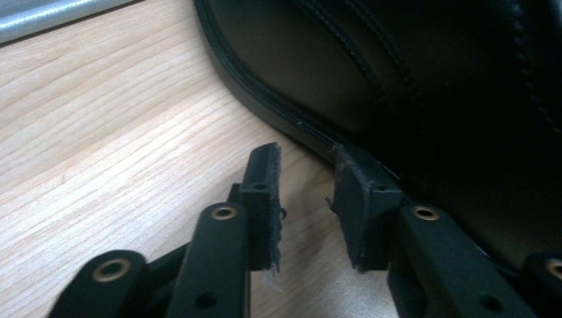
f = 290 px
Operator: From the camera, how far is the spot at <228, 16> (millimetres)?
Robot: About 124 mm.
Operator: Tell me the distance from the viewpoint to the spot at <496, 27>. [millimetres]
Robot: About 69 mm.
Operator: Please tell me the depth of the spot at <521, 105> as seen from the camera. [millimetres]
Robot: About 73 mm.
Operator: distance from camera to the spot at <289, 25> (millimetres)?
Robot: About 110 mm.
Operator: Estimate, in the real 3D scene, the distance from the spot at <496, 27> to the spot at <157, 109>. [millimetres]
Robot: About 136 mm.
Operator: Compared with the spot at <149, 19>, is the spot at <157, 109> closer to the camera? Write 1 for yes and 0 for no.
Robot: 1
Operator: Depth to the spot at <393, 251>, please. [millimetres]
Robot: About 77 mm.
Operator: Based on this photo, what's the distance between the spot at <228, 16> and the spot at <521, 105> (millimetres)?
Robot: About 109 mm.
